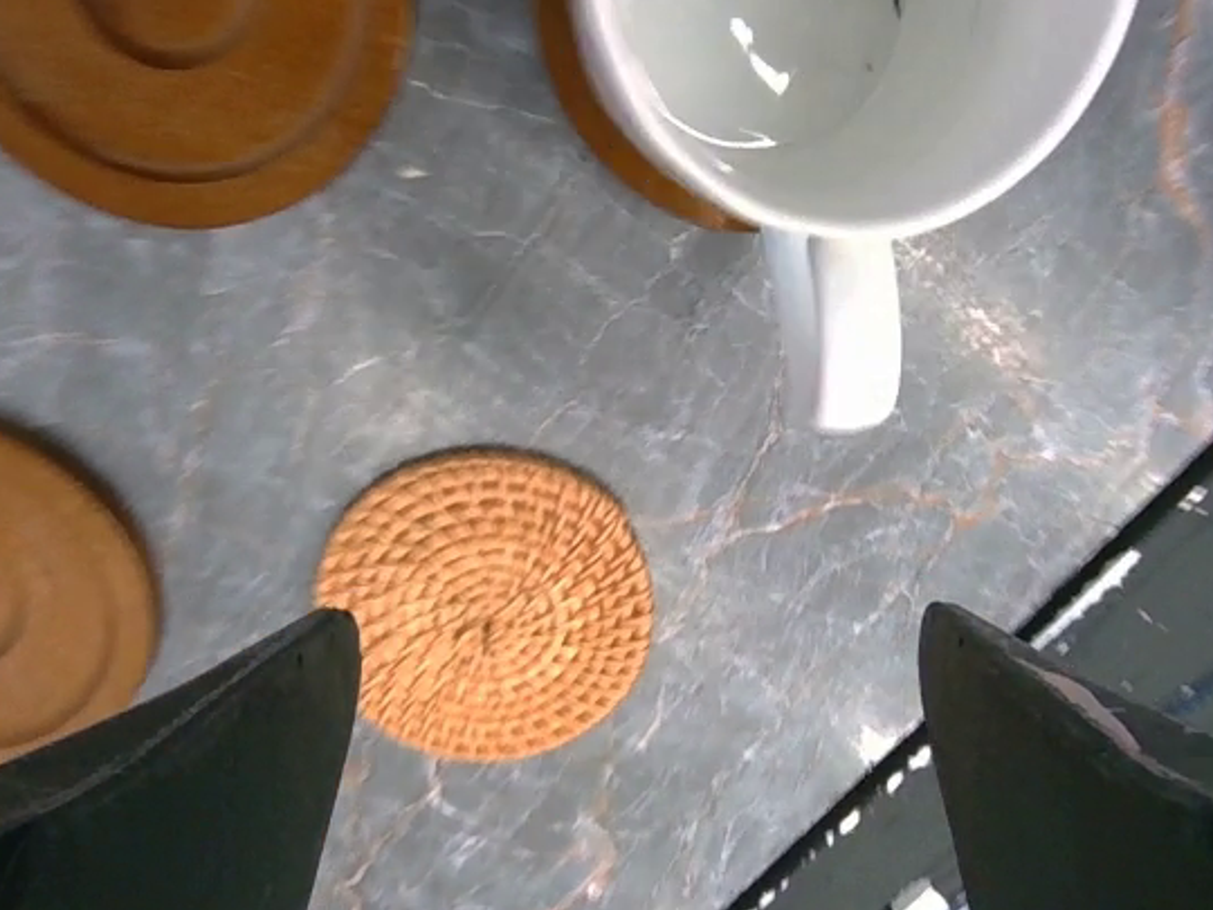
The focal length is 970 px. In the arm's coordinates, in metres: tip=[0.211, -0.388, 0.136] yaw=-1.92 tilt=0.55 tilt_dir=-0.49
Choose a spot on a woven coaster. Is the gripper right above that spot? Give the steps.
Woven coaster: at (481, 569)
Spot straight below the gripper: (598, 420)
Error right in the picture ~ -0.034 m
Error up in the picture ~ -0.041 m
Picture right, in the arm's axes = (cos(yaw), sin(yaw)) = (cos(-1.92), sin(-1.92)) = (-0.342, -0.940)
Picture up, in the arm's axes = (-sin(yaw), cos(yaw)) = (0.940, -0.342)
Move = error right * picture right + error up * picture up = -0.034 * (-0.342, -0.940) + (-0.041) * (0.940, -0.342) = (-0.027, 0.046) m
New position = tip + move = (0.211, -0.388) + (-0.027, 0.046) = (0.184, -0.342) m
Length of the move = sqrt((-0.027)**2 + 0.046**2) = 0.053 m
Lined up (within 0.02 m)? 0.053 >= 0.02, so no
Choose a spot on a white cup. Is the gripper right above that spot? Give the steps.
White cup: at (845, 93)
Spot straight below the gripper: (598, 420)
Error right in the picture ~ 0.063 m
Error up in the picture ~ 0.082 m
Picture right, in the arm's axes = (cos(yaw), sin(yaw)) = (cos(-1.92), sin(-1.92)) = (-0.342, -0.940)
Picture up, in the arm's axes = (-sin(yaw), cos(yaw)) = (0.940, -0.342)
Move = error right * picture right + error up * picture up = 0.063 * (-0.342, -0.940) + 0.082 * (0.940, -0.342) = (0.056, -0.087) m
New position = tip + move = (0.211, -0.388) + (0.056, -0.087) = (0.267, -0.475) m
Length of the move = sqrt(0.056**2 + (-0.087)**2) = 0.103 m
Lined up (within 0.02 m)? 0.103 >= 0.02, so no
